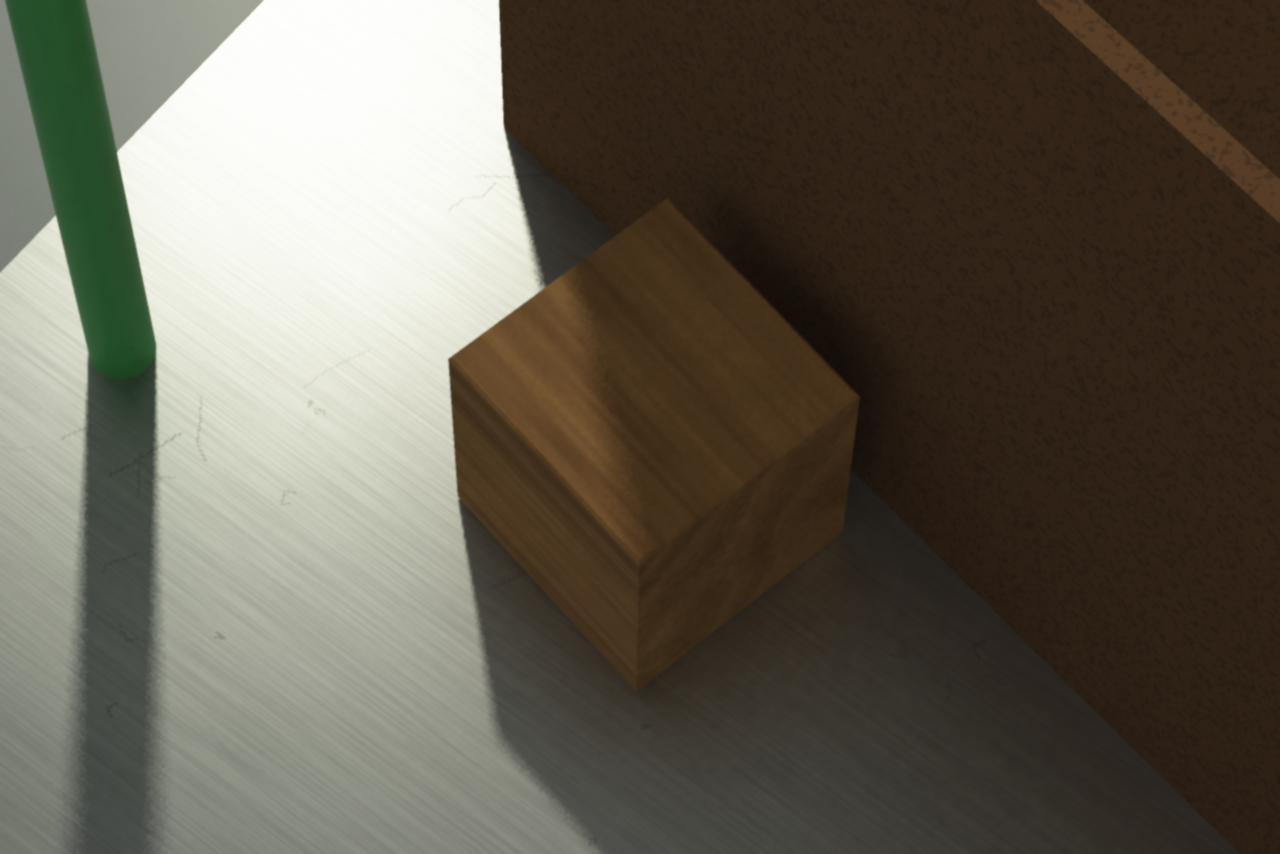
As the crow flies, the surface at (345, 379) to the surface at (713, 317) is 8.0 centimetres.
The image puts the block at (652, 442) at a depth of 63.6 centimetres.
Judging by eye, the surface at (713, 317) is 64.5 centimetres from the camera.
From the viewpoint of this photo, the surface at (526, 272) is 70.6 centimetres away.
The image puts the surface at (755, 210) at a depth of 65.1 centimetres.
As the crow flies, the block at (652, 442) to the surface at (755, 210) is 4.3 centimetres.
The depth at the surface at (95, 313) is 67.6 centimetres.
